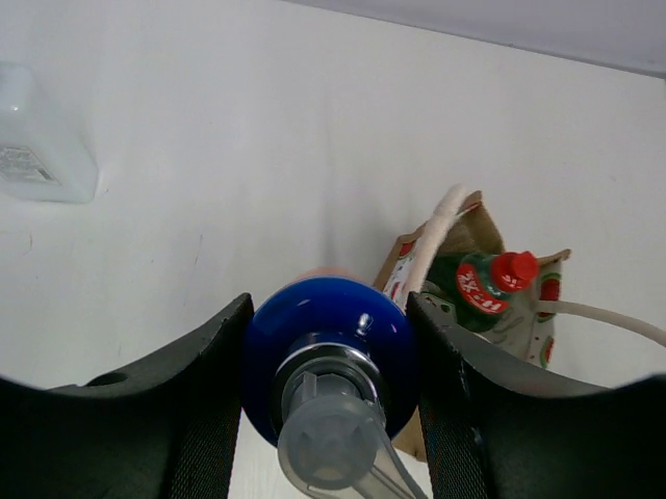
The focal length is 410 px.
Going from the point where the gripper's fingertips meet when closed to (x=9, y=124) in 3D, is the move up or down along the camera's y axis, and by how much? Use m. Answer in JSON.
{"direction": "up", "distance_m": 0.109}

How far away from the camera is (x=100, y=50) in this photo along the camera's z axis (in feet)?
1.578

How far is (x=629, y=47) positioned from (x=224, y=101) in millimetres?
691

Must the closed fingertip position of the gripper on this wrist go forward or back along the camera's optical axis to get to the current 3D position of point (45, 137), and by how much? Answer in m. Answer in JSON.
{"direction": "forward", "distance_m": 0.175}

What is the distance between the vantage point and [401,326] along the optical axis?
0.115m

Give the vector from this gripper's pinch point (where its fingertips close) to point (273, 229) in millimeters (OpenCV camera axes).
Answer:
(-71, -45, 316)

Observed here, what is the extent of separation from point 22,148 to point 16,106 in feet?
0.121

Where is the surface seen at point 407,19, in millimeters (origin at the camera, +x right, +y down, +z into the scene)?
(109, -361, 623)

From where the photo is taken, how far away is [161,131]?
468mm

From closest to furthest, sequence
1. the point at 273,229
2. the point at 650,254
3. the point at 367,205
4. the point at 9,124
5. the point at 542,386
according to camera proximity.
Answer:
the point at 542,386, the point at 9,124, the point at 273,229, the point at 367,205, the point at 650,254

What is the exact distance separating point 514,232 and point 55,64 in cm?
59.9

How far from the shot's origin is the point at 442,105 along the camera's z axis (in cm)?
58.3

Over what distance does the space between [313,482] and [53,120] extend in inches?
15.00

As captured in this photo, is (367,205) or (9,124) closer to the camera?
(9,124)

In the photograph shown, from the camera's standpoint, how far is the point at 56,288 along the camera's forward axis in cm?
39.4

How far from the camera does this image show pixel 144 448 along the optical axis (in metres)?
0.062

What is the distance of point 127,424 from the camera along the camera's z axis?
0.056 metres

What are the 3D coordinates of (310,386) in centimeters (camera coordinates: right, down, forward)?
(-0.6, 3.1, 9.4)

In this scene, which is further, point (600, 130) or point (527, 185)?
point (600, 130)

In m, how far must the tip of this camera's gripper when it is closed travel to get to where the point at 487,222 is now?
0.263

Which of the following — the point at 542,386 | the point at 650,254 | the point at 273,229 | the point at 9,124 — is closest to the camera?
the point at 542,386

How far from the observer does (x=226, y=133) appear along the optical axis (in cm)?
48.8

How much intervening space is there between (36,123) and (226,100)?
231 millimetres

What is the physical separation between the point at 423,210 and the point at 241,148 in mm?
238

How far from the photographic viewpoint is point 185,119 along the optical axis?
481 mm

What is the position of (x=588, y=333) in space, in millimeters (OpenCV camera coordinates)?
(329, 105, 526)

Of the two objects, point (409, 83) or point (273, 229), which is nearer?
point (273, 229)
